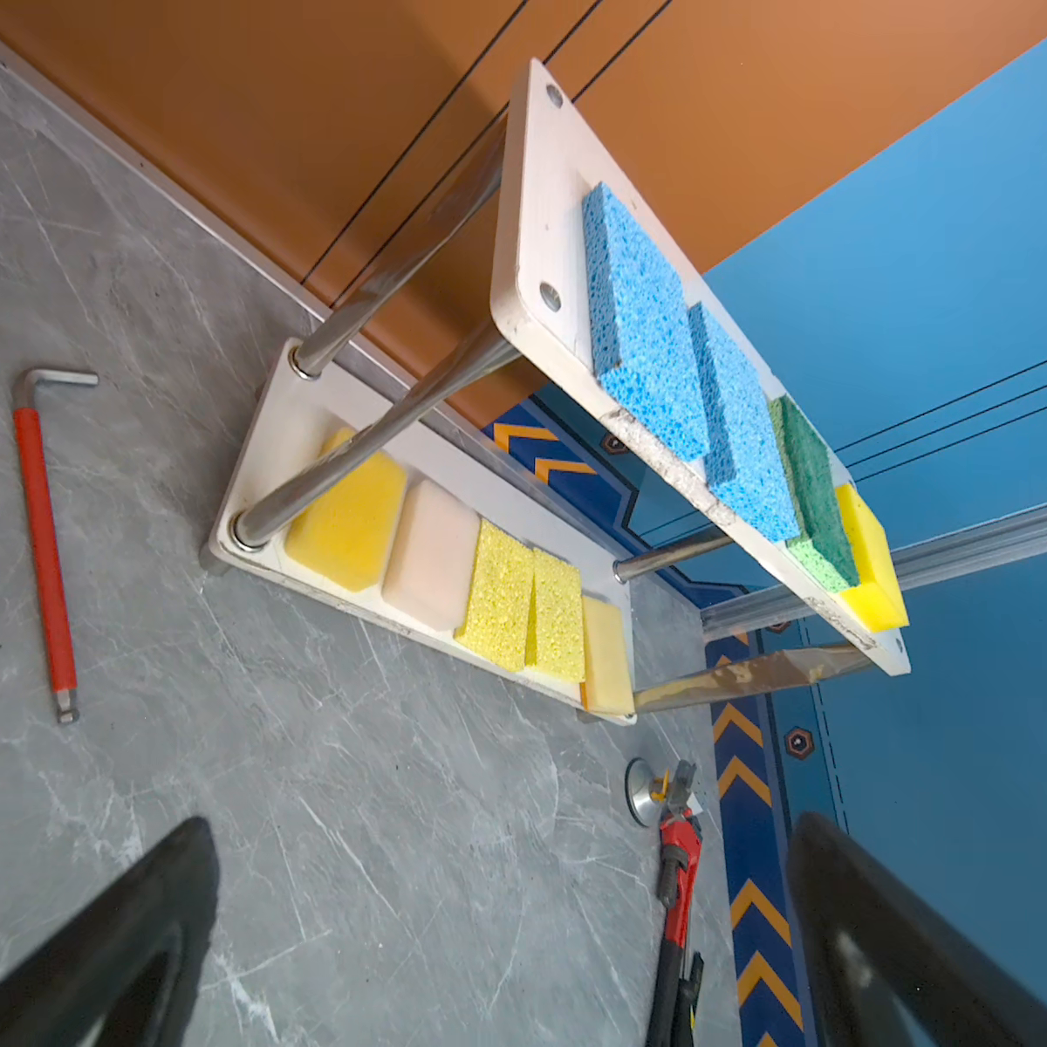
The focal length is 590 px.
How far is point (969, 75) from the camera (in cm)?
45.0
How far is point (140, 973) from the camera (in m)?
0.073
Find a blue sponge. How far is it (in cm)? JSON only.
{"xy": [639, 325], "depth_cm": 27.0}
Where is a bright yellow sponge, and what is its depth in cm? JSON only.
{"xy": [337, 539], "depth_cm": 44.2}
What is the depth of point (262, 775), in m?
0.434
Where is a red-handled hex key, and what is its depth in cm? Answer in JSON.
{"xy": [29, 430], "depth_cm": 39.1}
